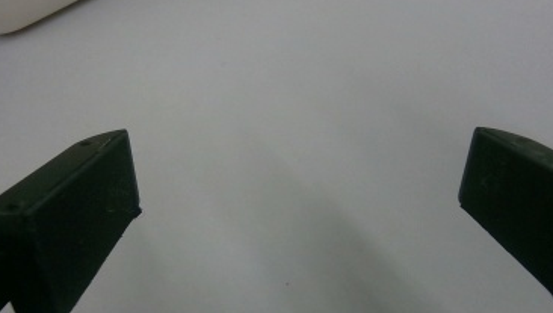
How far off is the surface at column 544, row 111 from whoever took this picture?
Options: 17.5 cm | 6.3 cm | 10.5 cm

17.5 cm

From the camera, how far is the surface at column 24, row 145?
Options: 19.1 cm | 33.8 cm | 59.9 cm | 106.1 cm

19.1 cm

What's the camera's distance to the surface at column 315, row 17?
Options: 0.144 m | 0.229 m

0.229 m

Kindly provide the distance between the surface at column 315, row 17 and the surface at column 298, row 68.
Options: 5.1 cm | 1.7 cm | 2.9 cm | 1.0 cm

5.1 cm

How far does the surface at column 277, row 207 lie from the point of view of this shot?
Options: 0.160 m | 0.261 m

0.160 m

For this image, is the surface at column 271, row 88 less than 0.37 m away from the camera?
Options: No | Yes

Yes

